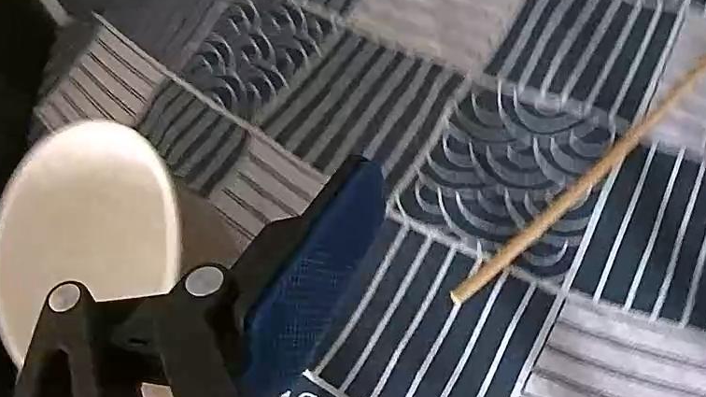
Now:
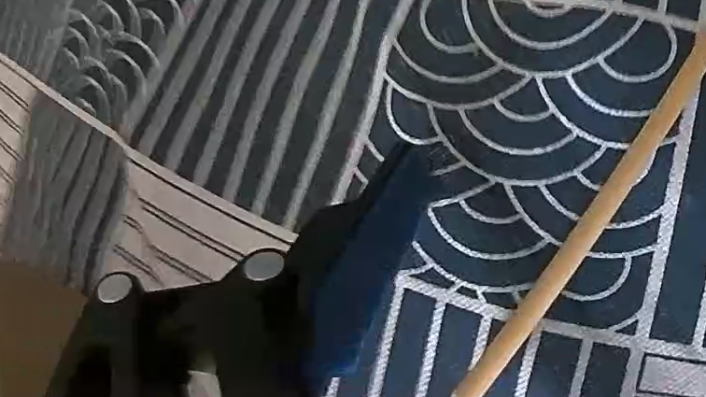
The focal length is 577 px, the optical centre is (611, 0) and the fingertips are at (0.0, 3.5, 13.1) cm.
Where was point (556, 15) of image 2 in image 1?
[550, 114]
